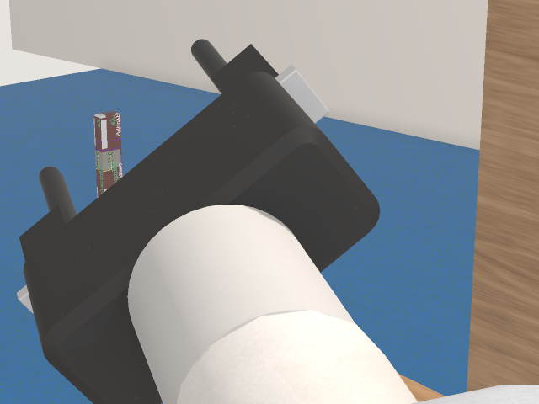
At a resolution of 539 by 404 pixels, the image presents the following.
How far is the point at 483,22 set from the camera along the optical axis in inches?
150.34

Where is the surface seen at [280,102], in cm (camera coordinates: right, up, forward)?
(0.3, 3.0, 39.8)

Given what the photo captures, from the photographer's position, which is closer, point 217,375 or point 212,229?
point 217,375

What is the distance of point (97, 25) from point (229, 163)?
4.566 meters

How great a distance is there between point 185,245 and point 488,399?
0.115 metres

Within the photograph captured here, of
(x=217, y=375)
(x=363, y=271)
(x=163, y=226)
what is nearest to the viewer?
(x=217, y=375)

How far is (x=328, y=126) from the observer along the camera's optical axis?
13.696 feet

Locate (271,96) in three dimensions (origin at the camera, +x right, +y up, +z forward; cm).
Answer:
(0.1, 3.2, 40.3)

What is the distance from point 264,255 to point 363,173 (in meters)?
3.386

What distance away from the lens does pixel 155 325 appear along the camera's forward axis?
34.6 centimetres

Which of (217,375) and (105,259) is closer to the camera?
(217,375)

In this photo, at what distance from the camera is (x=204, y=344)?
0.318 metres

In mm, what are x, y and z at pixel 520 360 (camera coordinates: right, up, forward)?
(177, -112, 943)

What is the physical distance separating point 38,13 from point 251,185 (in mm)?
4816

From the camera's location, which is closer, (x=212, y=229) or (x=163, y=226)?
(x=212, y=229)

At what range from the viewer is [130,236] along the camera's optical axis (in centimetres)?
39.3

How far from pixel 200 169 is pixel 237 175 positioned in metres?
0.020

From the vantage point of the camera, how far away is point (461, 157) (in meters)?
3.864

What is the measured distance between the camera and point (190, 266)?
1.143 ft

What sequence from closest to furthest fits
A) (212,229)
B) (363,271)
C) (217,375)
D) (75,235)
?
(217,375) < (212,229) < (75,235) < (363,271)

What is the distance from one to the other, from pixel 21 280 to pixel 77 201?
1.784 feet

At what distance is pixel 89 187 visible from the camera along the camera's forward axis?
360.6cm

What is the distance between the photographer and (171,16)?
461.4 centimetres
